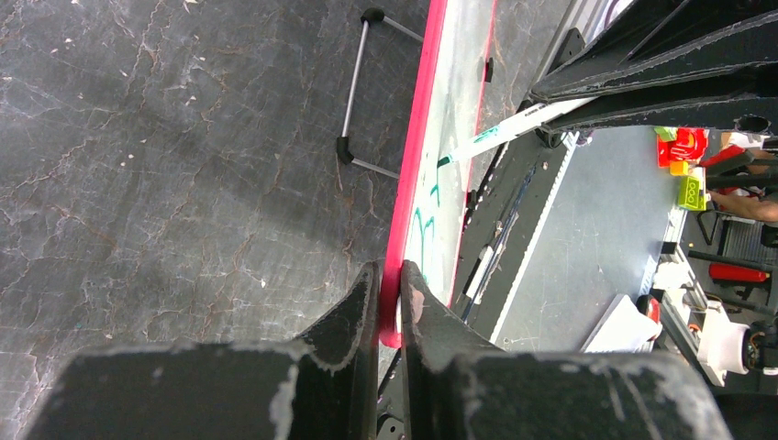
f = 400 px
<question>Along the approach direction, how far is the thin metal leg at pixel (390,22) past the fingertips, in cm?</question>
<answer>That'd be 33.0 centimeters.</answer>
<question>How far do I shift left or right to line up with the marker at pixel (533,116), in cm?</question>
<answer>About 6.6 centimeters right, I think.</answer>
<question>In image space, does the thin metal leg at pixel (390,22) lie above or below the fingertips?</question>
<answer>The thin metal leg at pixel (390,22) appears above the fingertips in the frame.</answer>
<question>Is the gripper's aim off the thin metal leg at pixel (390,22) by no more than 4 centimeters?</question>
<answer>no</answer>
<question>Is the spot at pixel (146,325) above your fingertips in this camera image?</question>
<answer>No.</answer>
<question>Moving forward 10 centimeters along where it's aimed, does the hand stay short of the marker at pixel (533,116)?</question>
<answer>no</answer>
